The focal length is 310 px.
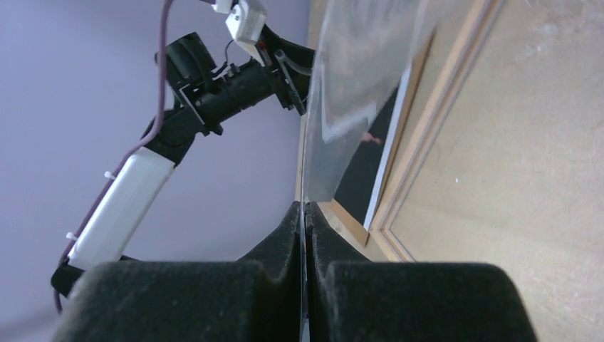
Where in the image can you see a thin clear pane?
(364, 78)

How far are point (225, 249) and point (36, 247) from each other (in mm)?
393

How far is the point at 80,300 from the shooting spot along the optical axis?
0.105 ft

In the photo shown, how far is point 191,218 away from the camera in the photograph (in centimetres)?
76.0

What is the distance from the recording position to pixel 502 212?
0.324 meters

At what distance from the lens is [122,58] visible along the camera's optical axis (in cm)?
64.0

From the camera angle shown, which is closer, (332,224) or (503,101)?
(503,101)

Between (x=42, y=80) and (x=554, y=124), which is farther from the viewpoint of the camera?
(x=42, y=80)

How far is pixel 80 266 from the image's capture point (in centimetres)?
39.3

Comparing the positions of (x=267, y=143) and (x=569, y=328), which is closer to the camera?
(x=569, y=328)

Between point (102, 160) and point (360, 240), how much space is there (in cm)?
56.4

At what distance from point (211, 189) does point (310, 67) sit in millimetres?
425

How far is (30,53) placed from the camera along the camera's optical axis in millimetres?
577

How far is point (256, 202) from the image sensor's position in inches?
32.39

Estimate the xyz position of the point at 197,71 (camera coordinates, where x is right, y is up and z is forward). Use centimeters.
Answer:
(-14.5, 13.8, 40.7)

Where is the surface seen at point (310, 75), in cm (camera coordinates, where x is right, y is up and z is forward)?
(0.4, 13.8, 42.4)

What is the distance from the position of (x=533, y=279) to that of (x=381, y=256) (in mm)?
230

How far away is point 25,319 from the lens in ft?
2.151
